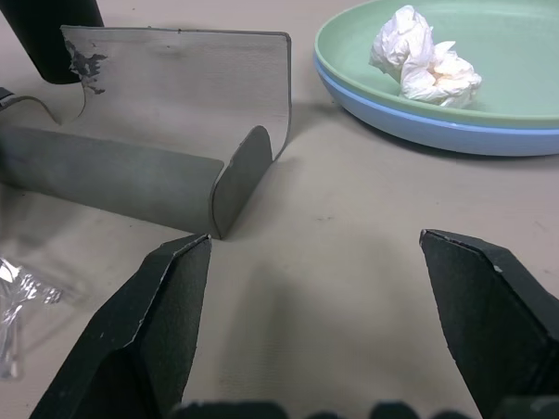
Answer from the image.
**how far is the spot at pixel 190,240 from the spot at pixel 255,277 in real life
Give it in millimeters.**
49 millimeters

**Where in the image can you see the light blue plate? If something is missing from the image, reply 'missing'.**
463,136

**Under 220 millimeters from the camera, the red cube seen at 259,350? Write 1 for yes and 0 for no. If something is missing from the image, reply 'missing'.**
missing

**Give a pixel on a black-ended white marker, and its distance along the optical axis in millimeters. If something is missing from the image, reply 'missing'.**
missing

